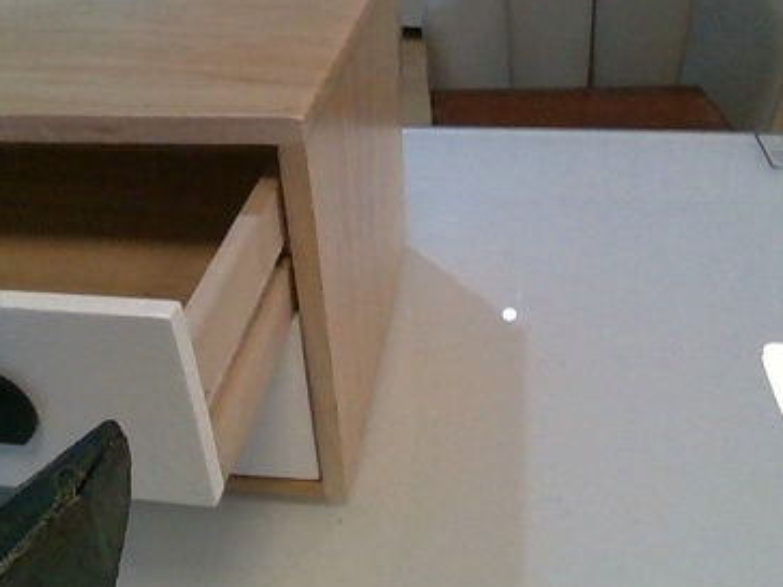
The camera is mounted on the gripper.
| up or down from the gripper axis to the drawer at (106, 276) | down |
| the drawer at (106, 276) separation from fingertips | 32.8 cm |
